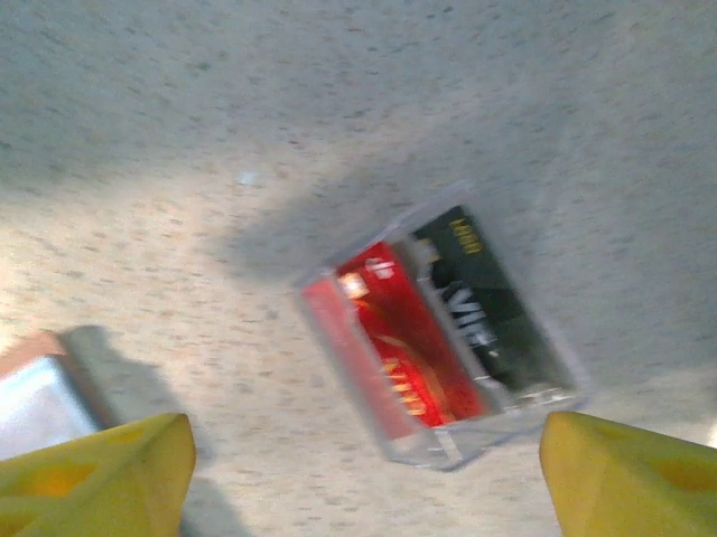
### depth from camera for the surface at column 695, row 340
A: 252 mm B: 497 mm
A: 252 mm

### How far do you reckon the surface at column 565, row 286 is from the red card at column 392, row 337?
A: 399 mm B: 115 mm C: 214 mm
B: 115 mm

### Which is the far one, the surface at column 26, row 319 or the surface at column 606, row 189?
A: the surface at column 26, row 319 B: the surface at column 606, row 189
B: the surface at column 606, row 189

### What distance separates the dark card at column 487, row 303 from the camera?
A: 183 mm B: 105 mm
A: 183 mm

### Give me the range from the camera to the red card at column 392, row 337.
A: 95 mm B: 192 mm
B: 192 mm

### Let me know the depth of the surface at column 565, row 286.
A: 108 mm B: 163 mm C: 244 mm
C: 244 mm

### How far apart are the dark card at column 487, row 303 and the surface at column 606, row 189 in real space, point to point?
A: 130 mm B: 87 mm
A: 130 mm

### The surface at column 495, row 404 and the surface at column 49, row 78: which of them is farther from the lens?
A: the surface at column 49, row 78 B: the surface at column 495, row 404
A: the surface at column 49, row 78

